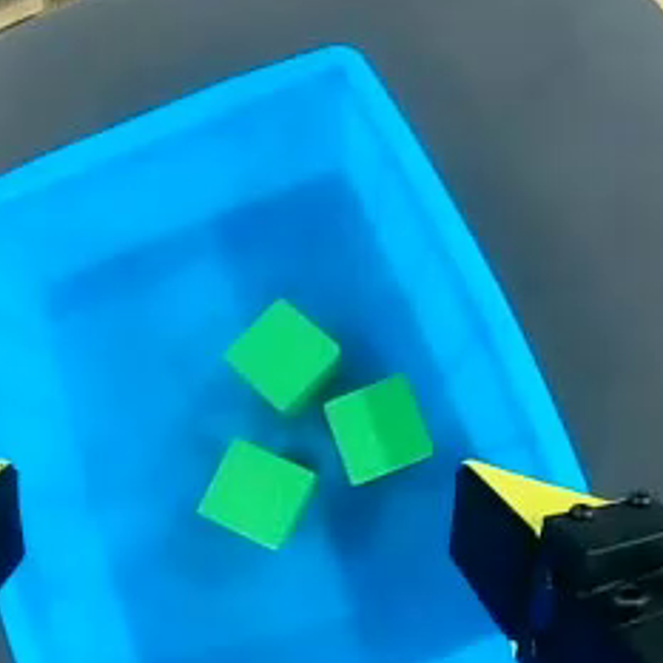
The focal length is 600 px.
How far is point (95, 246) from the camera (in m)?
0.25
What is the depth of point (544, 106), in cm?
26.7
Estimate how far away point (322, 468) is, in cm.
21.6
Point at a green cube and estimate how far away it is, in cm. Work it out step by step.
Location: (254, 496)
Edge pixels: (217, 474), (299, 515)
Size in pixels = √((299 - 217)² + (515 - 474)²) = 92 px
True size ≈ 3.0 cm
Depth = focal length × true size / size in pixels = 600 × 3.0 / 92 = 19.6 cm
